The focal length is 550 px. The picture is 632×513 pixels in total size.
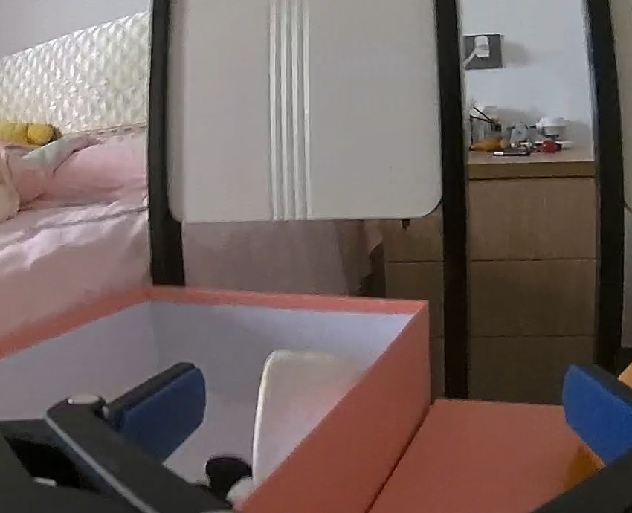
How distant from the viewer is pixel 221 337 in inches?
20.53

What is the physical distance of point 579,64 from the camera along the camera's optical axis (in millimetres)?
1120

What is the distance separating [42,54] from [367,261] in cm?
128.5

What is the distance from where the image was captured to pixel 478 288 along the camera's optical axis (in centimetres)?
91.7

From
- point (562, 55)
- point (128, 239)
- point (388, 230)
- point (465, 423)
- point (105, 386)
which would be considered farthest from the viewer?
point (562, 55)

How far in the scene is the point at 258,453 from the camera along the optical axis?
0.942 feet

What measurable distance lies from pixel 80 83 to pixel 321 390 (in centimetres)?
153.6

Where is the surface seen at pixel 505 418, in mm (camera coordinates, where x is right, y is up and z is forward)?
(140, -123, 388)

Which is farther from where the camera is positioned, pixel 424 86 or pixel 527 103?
pixel 527 103

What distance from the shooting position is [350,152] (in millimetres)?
491

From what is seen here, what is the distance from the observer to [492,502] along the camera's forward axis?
0.951 ft

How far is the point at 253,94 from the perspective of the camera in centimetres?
52.0

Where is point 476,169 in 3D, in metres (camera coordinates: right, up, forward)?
(0.260, 0.142, 0.869)

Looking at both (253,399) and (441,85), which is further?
(253,399)

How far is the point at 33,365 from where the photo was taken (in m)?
0.416

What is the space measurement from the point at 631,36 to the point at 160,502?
0.461m

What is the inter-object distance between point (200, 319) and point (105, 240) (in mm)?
148

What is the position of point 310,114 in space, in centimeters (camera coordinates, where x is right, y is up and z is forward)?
(-0.7, 13.1, 50.1)

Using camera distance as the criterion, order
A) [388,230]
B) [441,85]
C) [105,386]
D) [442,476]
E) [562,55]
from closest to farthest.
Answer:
[442,476] < [441,85] < [105,386] < [388,230] < [562,55]

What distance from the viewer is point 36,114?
160.7 centimetres

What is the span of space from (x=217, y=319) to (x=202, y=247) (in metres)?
0.150

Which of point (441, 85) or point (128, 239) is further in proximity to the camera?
point (128, 239)

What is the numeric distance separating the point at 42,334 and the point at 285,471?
30.9cm
